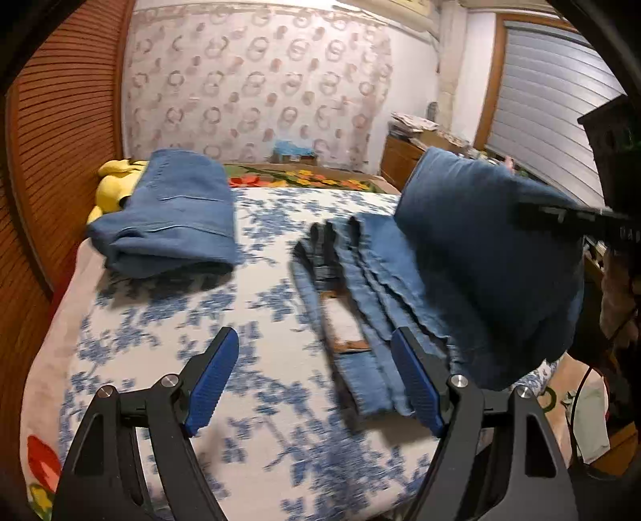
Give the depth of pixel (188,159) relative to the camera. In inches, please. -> 12.5 inches.
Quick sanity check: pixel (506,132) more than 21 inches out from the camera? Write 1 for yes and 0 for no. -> 1
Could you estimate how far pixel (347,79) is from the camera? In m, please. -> Estimated at 1.511 metres.
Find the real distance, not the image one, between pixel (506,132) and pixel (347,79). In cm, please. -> I get 127.3 centimetres.
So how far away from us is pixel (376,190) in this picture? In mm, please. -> 1283 millimetres or so.
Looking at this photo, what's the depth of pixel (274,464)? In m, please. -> 0.115 metres.
